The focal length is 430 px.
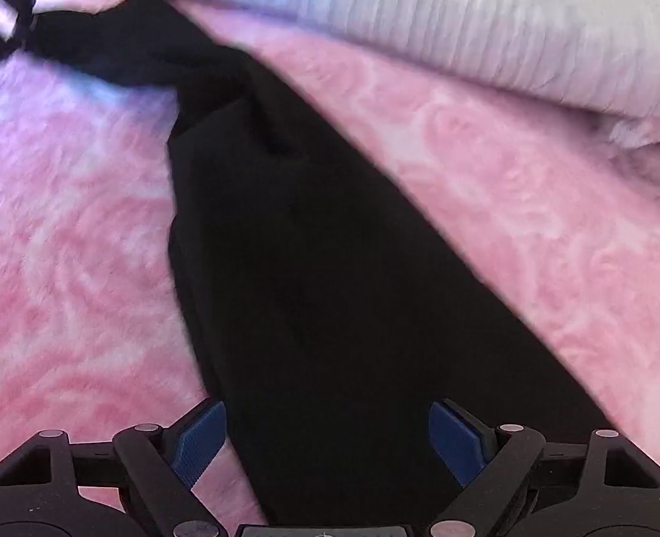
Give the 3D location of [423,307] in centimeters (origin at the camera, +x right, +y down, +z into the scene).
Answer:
(4.8, 1.9, 21.9)

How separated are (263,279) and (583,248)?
30.1cm

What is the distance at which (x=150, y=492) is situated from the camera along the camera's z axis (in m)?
0.06

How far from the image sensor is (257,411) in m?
0.17

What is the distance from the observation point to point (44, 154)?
0.850 feet

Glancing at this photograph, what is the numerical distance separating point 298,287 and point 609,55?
1.302 ft

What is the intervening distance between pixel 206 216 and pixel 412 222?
0.12m

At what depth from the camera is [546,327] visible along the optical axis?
28.3 centimetres

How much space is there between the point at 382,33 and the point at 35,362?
16.29 inches

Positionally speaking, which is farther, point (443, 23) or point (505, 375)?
point (443, 23)

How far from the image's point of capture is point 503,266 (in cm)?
30.5

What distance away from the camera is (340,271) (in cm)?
21.9

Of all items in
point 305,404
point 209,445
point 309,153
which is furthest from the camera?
point 309,153

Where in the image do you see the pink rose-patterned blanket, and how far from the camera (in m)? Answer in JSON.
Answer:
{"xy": [3, 246], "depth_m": 0.211}

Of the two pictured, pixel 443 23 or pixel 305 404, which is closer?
pixel 305 404

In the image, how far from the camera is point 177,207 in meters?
0.25

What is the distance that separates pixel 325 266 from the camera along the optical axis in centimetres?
21.9

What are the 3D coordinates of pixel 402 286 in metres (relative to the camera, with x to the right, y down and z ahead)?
(0.037, 0.009, 0.222)
